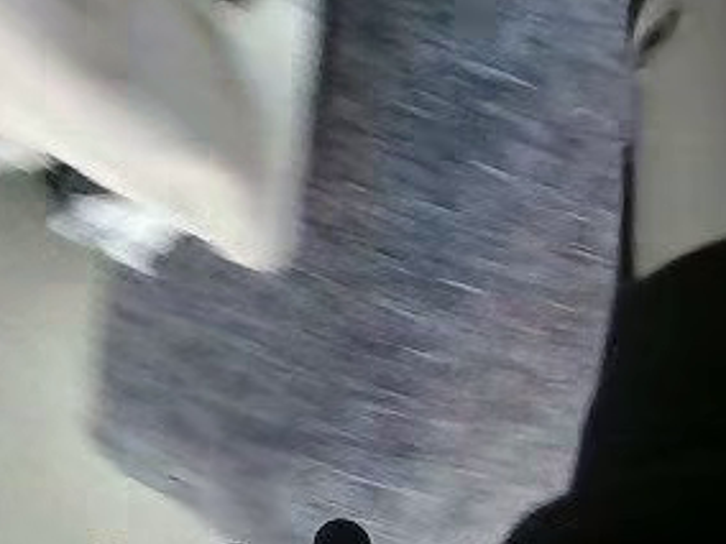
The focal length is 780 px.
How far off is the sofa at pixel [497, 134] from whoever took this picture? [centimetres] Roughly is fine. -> 19 cm.
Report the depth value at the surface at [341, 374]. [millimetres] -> 204 mm.
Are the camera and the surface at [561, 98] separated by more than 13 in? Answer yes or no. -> No.
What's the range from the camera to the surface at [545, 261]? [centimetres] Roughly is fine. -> 20 cm.
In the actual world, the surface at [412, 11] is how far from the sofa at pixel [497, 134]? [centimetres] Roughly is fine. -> 3 cm.
